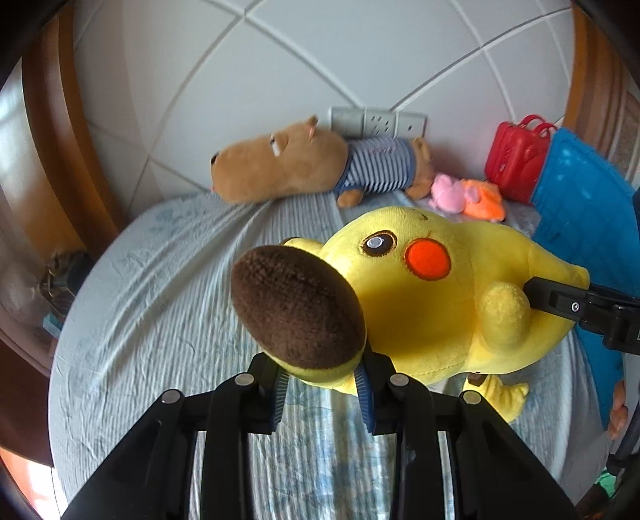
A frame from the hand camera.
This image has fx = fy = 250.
- Estimate depth: the blue-grey cloth at <167, 288>. Give it in centimetres. Answer in JSON.
- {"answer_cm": 35.6}
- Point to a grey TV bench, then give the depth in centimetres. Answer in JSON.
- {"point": null, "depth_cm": null}
- Find a yellow Pikachu plush. Give the pixel, then the depth in centimetres. Answer in JSON.
- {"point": [432, 303], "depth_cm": 11.4}
